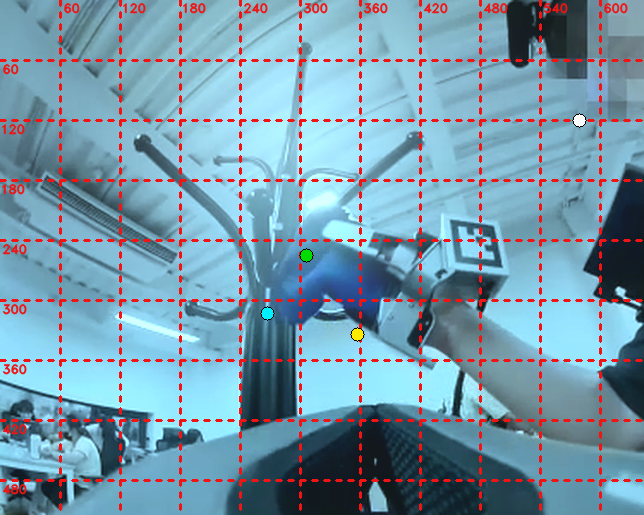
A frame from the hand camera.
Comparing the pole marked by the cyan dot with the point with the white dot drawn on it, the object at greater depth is the point with the white dot drawn on it.
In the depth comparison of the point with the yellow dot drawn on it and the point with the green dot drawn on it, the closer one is the point with the green dot drawn on it.
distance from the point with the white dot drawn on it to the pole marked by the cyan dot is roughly 9.5 feet
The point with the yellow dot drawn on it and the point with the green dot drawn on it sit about 10.6 feet from each other.
